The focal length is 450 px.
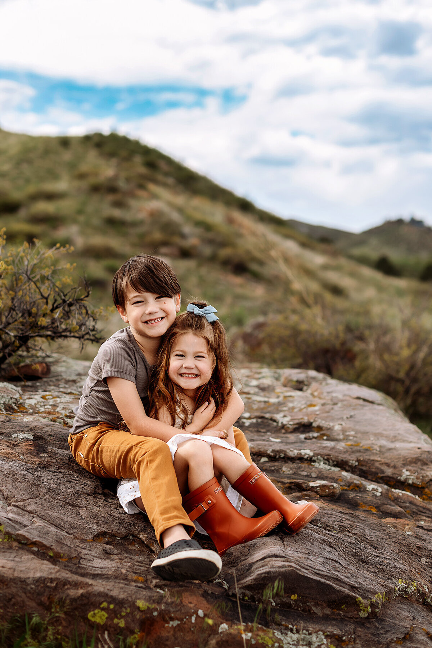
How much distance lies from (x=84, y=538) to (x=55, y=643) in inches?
17.4

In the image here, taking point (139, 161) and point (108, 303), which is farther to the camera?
point (139, 161)

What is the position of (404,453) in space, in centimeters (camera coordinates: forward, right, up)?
(349, 145, -100)

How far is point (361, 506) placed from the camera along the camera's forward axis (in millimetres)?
2980

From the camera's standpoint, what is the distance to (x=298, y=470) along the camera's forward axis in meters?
3.23

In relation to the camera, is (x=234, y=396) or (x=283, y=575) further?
(x=234, y=396)

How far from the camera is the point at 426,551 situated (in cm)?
264

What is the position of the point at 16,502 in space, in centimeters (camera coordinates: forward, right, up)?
(216, -95, -85)

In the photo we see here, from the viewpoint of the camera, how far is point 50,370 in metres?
4.37

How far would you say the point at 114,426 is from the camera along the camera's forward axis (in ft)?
9.12

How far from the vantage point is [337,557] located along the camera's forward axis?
7.52ft

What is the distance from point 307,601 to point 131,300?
5.87ft

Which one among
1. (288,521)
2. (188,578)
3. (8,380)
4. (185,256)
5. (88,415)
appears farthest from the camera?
(185,256)

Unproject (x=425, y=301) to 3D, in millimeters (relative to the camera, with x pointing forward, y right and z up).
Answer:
(6902, 3183, 348)

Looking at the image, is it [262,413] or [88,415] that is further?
[262,413]

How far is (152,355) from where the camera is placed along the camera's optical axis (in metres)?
2.84

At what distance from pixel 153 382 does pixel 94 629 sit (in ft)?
4.32

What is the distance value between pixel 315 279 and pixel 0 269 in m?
15.2

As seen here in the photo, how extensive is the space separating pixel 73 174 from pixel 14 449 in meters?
27.3

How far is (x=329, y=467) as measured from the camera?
132 inches

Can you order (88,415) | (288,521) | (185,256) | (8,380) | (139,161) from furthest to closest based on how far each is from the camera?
1. (139,161)
2. (185,256)
3. (8,380)
4. (88,415)
5. (288,521)

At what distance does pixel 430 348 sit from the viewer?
6156 mm

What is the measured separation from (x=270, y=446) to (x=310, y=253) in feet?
75.1
